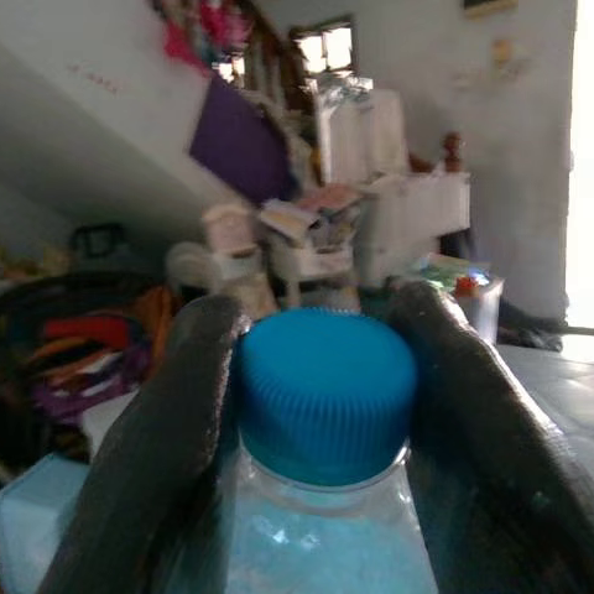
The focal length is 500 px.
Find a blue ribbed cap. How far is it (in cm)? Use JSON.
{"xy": [326, 376], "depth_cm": 7.4}
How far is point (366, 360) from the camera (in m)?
0.078
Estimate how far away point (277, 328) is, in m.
0.086
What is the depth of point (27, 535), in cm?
103.8
